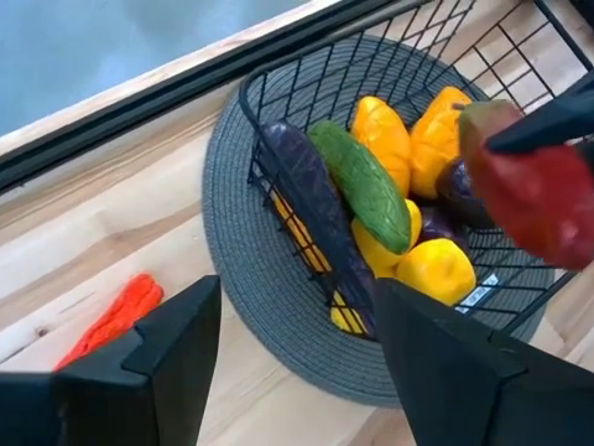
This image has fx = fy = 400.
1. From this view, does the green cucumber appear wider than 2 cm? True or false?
True
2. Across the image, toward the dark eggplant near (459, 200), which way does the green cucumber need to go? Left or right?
Right
